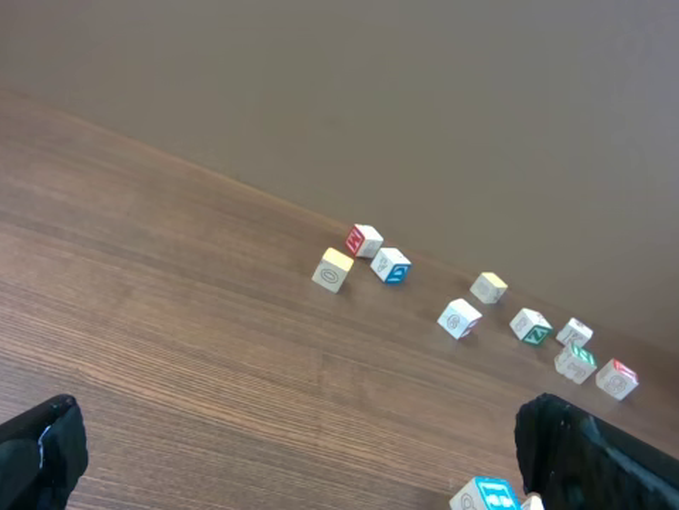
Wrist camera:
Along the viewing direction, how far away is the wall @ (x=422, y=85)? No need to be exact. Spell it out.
fifty-six centimetres
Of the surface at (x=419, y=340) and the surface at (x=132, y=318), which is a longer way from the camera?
the surface at (x=419, y=340)
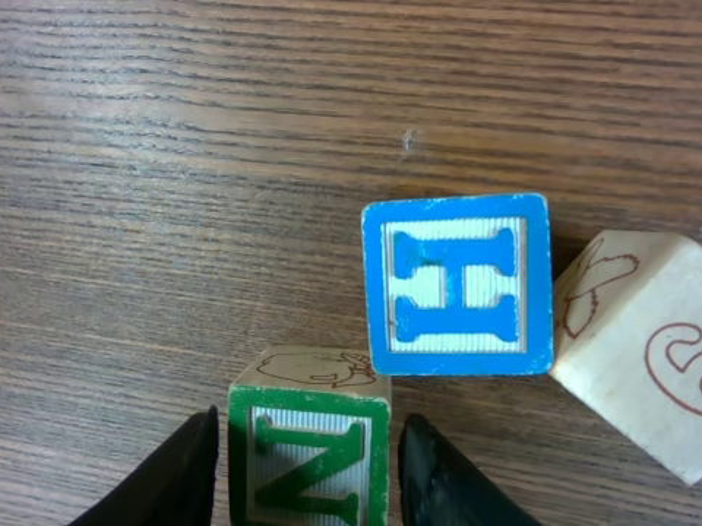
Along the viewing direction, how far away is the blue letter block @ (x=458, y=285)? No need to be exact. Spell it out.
eight centimetres
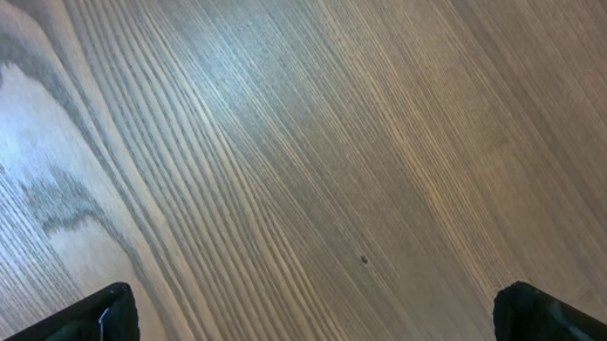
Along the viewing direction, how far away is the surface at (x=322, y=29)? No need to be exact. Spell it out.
thirty-three centimetres
